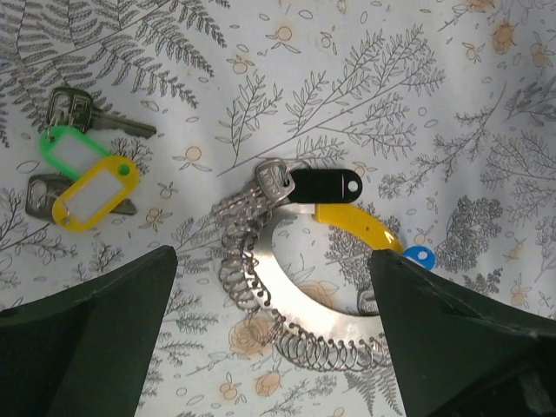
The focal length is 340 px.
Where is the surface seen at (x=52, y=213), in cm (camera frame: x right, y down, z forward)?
(-11.9, 0.0, 17.6)

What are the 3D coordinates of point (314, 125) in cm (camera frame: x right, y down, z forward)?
(2.2, -5.4, 21.1)

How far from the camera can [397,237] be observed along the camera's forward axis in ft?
0.792

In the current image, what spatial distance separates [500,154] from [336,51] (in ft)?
0.502

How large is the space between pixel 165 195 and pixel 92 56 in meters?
0.080

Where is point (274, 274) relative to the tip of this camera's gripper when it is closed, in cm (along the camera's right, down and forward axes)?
(0.0, 2.1, 7.0)

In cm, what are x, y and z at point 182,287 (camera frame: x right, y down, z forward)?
(-5.9, 4.5, 20.4)

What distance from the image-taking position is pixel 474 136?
24.6 cm

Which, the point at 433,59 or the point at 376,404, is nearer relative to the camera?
the point at 433,59

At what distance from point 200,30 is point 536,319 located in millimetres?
193

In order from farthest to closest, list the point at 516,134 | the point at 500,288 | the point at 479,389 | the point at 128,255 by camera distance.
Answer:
the point at 500,288 → the point at 516,134 → the point at 128,255 → the point at 479,389

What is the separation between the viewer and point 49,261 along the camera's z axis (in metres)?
0.181

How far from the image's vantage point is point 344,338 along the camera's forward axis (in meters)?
0.243

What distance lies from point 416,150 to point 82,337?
222mm

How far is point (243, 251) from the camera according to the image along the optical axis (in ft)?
0.691

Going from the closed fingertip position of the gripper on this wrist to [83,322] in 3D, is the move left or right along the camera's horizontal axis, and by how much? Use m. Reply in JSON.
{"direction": "left", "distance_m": 0.043}

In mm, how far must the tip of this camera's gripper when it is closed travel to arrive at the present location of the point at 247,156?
76

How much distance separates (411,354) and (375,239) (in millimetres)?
129

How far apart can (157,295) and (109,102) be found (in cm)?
11.1

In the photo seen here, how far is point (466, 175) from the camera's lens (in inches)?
9.85

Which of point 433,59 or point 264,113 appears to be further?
point 433,59

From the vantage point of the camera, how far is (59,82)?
169 millimetres

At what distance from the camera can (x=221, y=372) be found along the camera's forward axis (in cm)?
22.0

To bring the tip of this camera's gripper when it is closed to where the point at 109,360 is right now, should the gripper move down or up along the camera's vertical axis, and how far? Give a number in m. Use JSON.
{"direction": "down", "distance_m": 0.022}

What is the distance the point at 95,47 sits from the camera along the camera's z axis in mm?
171

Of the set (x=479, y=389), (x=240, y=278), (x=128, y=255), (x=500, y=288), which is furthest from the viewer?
(x=500, y=288)

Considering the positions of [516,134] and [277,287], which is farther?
[516,134]
